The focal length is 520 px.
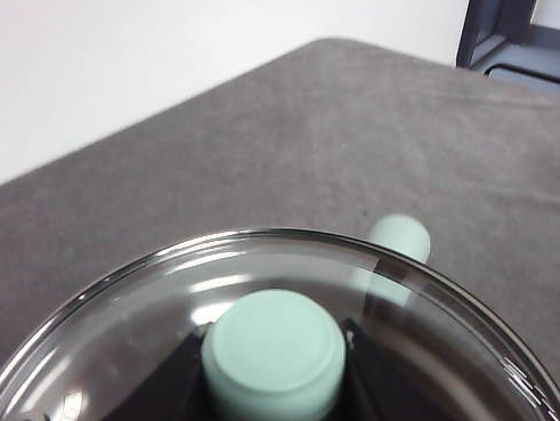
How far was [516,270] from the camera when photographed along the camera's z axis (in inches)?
16.23

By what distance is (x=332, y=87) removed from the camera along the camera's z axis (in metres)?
0.67

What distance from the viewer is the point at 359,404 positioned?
87 mm

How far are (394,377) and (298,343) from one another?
0.071 feet

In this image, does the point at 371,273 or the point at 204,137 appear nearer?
the point at 371,273

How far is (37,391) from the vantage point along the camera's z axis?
153mm

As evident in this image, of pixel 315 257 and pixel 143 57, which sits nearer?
pixel 315 257

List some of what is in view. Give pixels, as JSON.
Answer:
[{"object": "glass lid", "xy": [107, 341]}]

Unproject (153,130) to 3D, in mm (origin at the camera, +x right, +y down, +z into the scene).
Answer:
(-139, -88, 571)

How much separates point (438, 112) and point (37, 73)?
0.44 m

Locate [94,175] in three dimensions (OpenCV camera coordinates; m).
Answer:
(-0.180, -0.034, 0.500)

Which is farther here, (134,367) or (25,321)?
(25,321)

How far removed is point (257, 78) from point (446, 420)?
0.64 m

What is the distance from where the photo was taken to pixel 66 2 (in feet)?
1.54

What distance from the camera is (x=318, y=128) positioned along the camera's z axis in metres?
0.58

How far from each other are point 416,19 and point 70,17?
2.511ft

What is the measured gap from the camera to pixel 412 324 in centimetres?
17.0

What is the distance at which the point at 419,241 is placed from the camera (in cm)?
25.4
